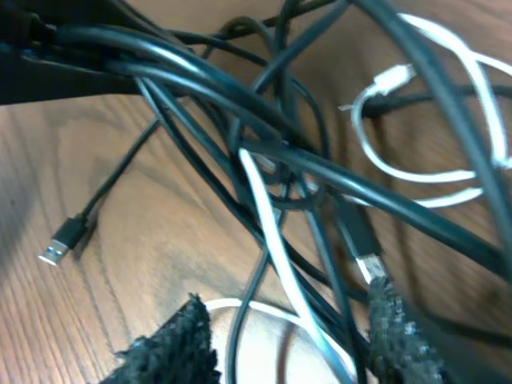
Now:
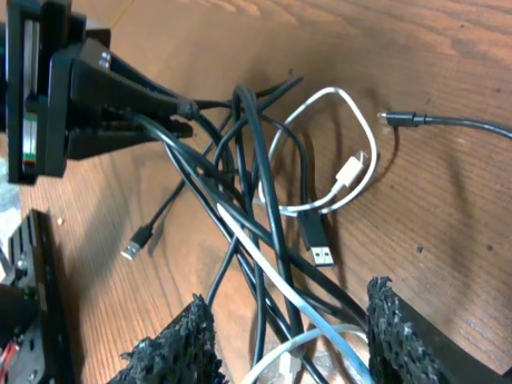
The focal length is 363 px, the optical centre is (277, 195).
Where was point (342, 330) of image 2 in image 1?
out of view
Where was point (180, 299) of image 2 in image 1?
[126, 326]
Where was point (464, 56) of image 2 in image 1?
out of view
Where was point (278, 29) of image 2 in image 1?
out of view
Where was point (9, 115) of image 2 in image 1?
moved
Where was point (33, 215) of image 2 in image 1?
out of view
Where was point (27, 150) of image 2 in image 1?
out of view
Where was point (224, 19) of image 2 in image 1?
out of view
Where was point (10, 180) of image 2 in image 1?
out of view
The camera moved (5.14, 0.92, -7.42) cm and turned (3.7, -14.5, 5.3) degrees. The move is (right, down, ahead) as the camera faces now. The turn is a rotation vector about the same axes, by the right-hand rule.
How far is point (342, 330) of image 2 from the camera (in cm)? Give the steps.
Match in image 1: out of view, so can't triangulate
Depth ≈ 19.3 cm
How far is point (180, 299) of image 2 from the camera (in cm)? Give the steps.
Match in image 1: (126, 326)
Lens distortion: small
Without the rotation = (126, 326) rotated by (-3.7, 14.5, -5.3) degrees = (236, 353)
Disparity in x = 236 − 180 = 56 px
Pixels from centre = 236 − 277 = -41 px
Depth = (focal length × move right − pixels from centre × move ahead) / disparity = (363 × 5.14 − (-41) × (-7.42)) / 56 = (1865.82 − 304.22) / 56 = 1561.6 / 56 = 27.9 cm
